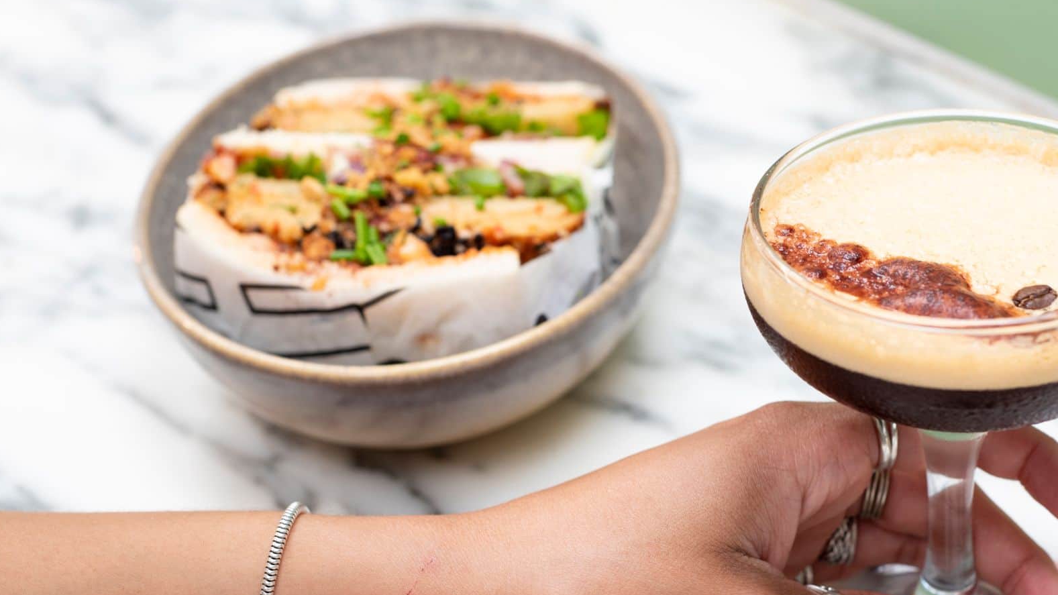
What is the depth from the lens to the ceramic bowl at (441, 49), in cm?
55.3
